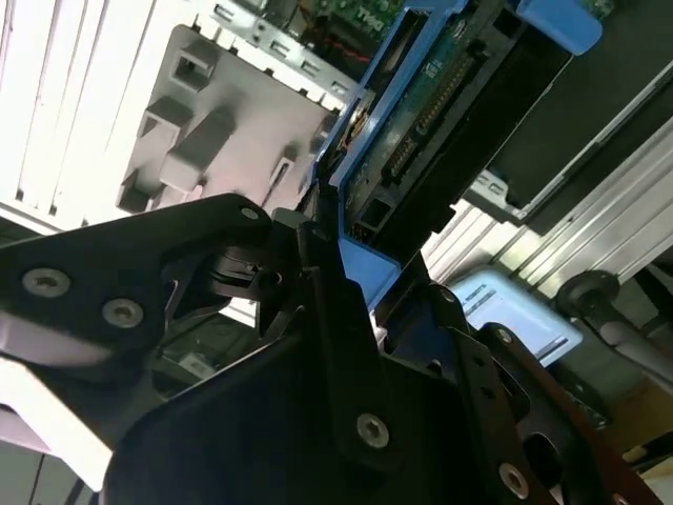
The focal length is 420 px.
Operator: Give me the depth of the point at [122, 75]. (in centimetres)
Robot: 42.9 centimetres
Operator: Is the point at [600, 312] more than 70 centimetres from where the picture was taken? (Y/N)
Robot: N
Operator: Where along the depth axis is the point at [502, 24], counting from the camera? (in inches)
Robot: 4.1 inches
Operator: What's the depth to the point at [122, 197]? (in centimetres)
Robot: 46.1 centimetres
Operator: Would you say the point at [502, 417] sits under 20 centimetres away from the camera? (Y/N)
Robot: Y
